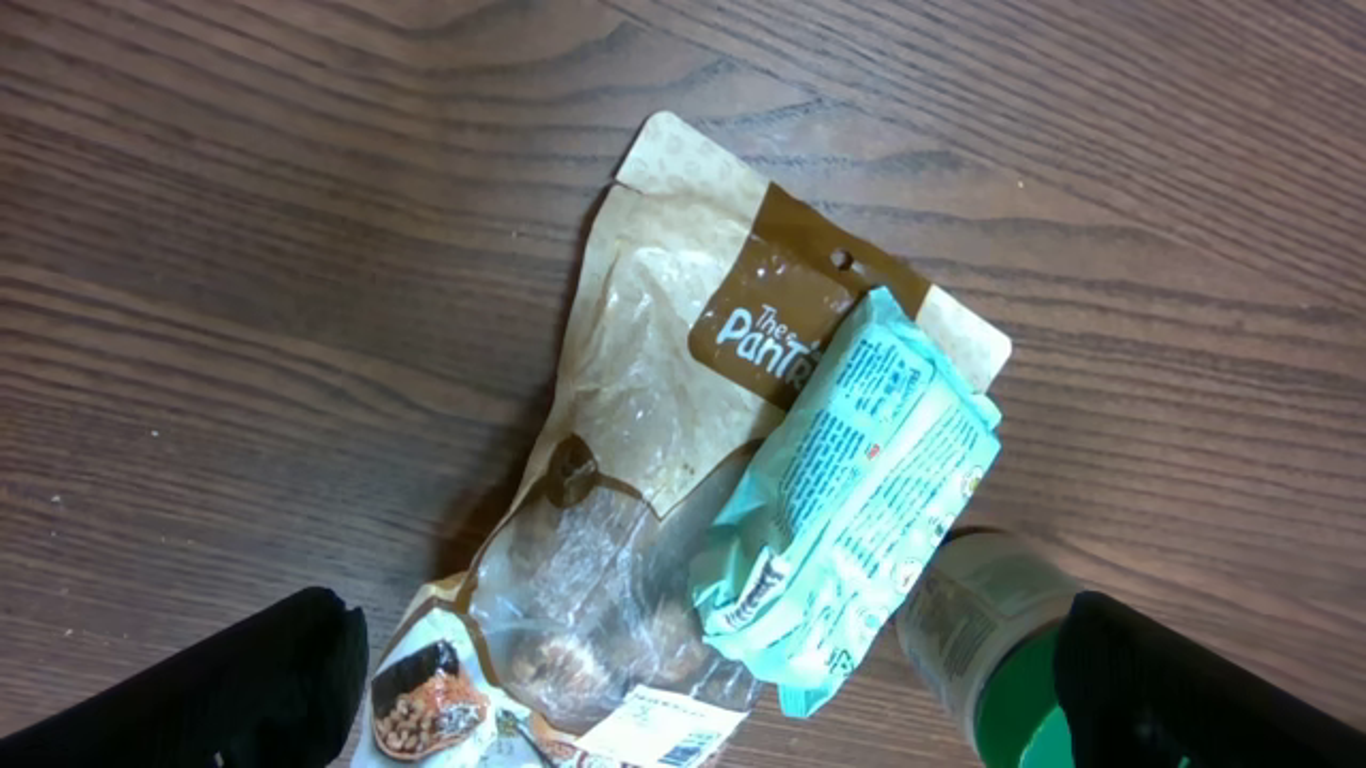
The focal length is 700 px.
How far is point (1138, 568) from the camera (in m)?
0.294
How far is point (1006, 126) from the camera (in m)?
0.232
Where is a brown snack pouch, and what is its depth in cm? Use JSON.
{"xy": [722, 278], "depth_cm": 21.3}
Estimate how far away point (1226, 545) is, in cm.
29.8
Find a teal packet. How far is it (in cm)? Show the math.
Position in the image: (876, 457)
Edges: (742, 660), (942, 355)
Span in pixels = √((942 − 742)² + (660 − 355)²) = 365 px
Actual span ≈ 11.5 cm
Depth = focal length × actual span ÷ span in pixels = 700 × 11.5 ÷ 365 = 22.1 cm
